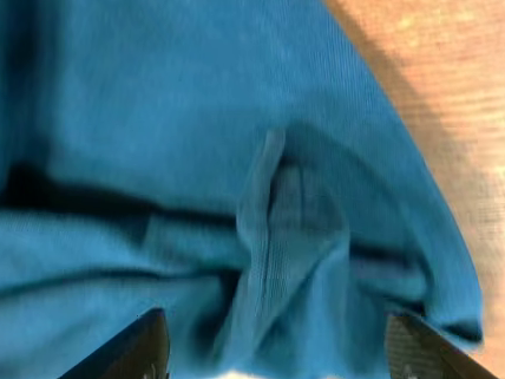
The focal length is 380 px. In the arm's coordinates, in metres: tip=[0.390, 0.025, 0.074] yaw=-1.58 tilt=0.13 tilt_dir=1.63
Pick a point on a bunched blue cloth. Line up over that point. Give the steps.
Bunched blue cloth: pixel (267, 214)
Where the gripper would land: (309, 194)
Error right in the image ~ -0.018 m
Error up in the image ~ -0.009 m
Image right, in the arm's axes = (cos(yaw), sin(yaw)) = (cos(-1.58), sin(-1.58)) = (-0.009, -1.000)
Image up, in the arm's axes = (-sin(yaw), cos(yaw)) = (1.000, -0.009)
Move = error right * image right + error up * image up = -0.018 * (-0.009, -1.000) + (-0.009) * (1.000, -0.009) = (-0.009, 0.018) m
Goal = tip + move = (0.390, 0.025) + (-0.009, 0.018) = (0.381, 0.043) m
Length of the move = sqrt((-0.009)**2 + 0.018**2) = 0.02012 m
Already lined up (within 0.02 m)? 0.02012 >= 0.02, so no
